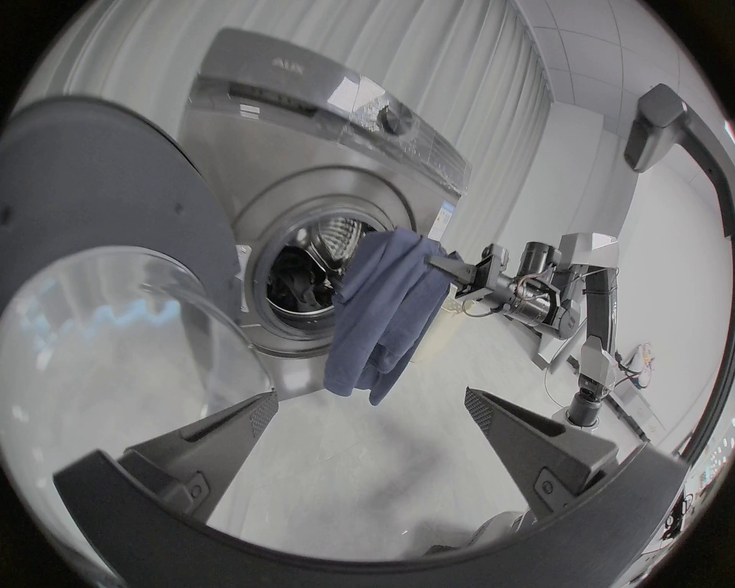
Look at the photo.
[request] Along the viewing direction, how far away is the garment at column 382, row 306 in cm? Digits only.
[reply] 28.6
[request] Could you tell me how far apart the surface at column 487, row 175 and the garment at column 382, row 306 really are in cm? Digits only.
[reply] 172.1
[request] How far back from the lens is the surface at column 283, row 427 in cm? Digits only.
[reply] 50.9
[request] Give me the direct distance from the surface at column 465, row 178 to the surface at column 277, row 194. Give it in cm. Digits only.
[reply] 44.4
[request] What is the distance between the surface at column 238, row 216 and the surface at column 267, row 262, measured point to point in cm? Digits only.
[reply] 9.0
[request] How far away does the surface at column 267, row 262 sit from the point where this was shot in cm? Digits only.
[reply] 31.0
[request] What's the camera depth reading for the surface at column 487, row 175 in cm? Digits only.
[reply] 131.5
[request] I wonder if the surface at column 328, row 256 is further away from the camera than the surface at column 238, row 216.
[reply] yes
